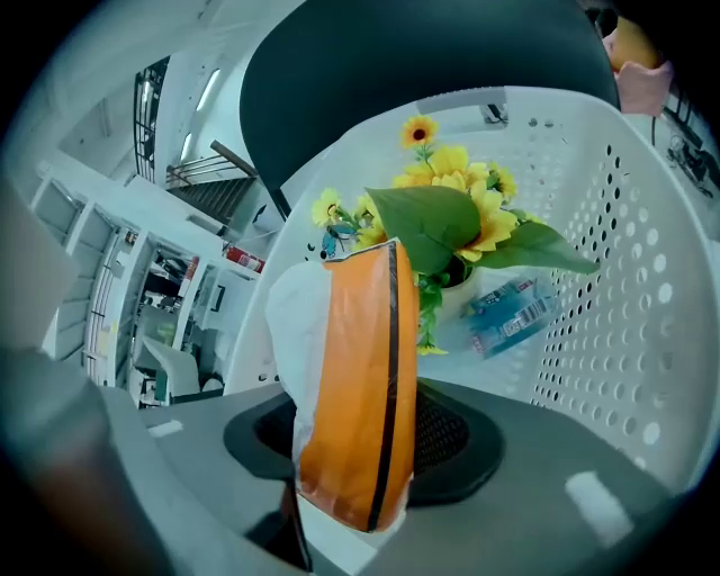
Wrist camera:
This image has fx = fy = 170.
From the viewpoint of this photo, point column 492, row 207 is 4 inches away.
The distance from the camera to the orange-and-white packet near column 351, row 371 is 3 inches.
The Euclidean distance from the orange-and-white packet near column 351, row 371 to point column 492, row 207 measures 6 inches.
